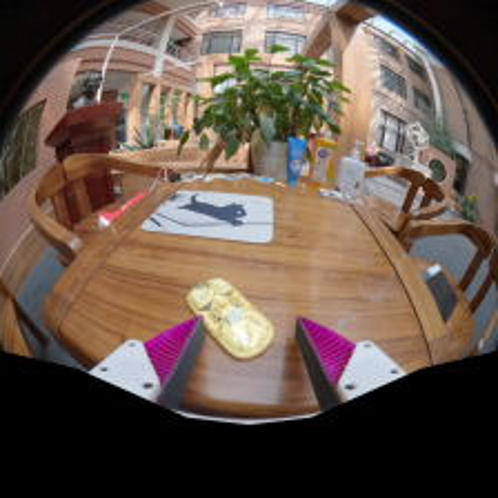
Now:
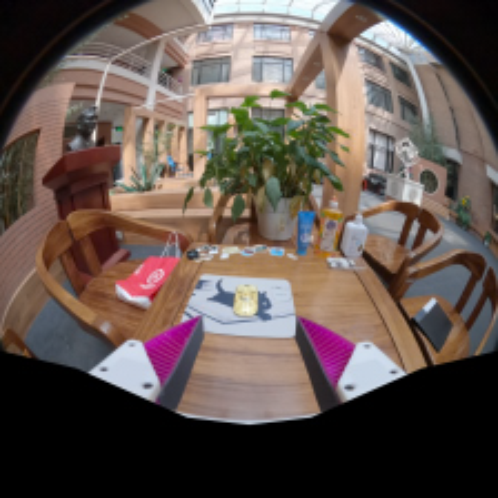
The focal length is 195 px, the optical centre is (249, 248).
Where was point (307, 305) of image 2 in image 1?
[290, 220]
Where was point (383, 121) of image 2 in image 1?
[396, 104]
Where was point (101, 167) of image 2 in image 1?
[102, 123]
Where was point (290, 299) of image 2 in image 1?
[269, 211]
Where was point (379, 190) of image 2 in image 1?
hidden
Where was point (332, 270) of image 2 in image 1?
[324, 198]
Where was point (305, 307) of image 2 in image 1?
[287, 221]
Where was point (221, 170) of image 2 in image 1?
[218, 116]
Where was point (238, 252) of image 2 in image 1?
[224, 177]
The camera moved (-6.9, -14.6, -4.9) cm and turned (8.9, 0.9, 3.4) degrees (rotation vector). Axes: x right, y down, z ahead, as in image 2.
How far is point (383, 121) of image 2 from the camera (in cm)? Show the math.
Match in image 1: (396, 104)
Lens distortion: too large to triangulate
Depth by eye ≈ 473.5 cm
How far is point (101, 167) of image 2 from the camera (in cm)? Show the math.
Match in image 1: (102, 123)
Lens distortion: too large to triangulate
Depth by eye ≈ 109.5 cm
